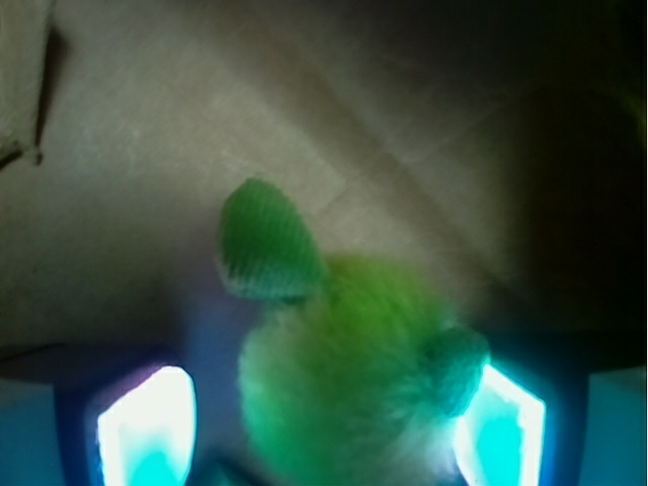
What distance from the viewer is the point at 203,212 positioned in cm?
8.5

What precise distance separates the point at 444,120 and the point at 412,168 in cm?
1.4

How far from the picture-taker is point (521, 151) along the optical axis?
83mm

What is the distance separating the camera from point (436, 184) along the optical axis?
3.33 inches

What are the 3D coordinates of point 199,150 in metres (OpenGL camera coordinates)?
(-0.027, 0.025, -0.084)

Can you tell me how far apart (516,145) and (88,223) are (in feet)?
0.36

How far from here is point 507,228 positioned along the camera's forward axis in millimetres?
84

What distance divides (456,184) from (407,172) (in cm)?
1.3

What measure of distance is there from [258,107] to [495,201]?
0.212 feet

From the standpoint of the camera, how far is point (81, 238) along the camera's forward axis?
82 millimetres

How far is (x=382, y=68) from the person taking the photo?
0.08m

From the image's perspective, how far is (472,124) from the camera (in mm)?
82

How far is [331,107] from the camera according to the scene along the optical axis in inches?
3.20

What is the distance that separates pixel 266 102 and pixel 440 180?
4.8cm

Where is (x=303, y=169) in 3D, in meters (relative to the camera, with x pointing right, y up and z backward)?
(-0.001, 0.020, -0.084)

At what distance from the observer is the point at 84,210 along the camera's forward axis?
0.08 metres

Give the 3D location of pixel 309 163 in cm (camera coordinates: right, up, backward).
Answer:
(0.0, 2.1, -8.4)
